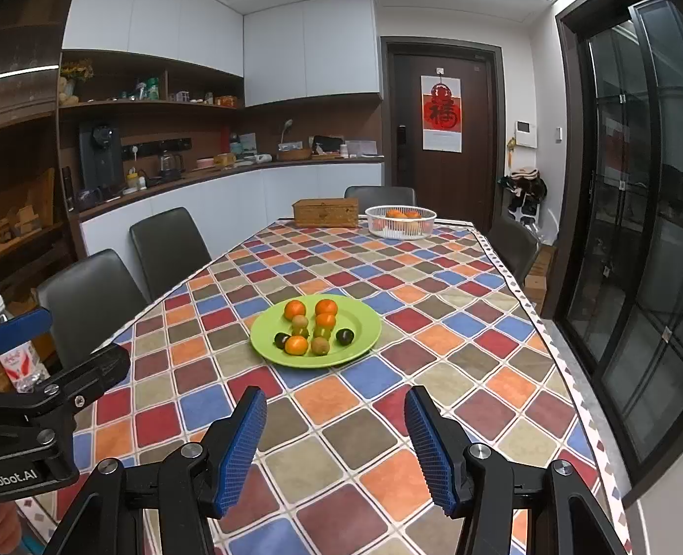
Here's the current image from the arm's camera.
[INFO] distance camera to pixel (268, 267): 791 mm.
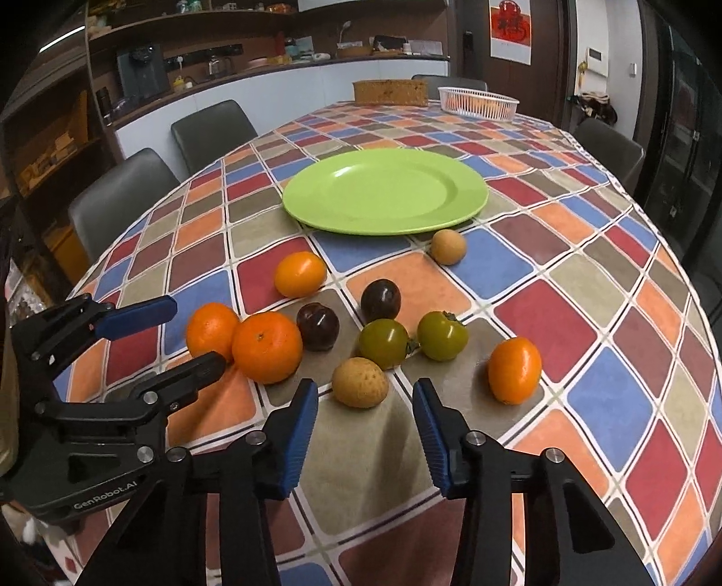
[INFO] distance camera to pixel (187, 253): 248 mm.
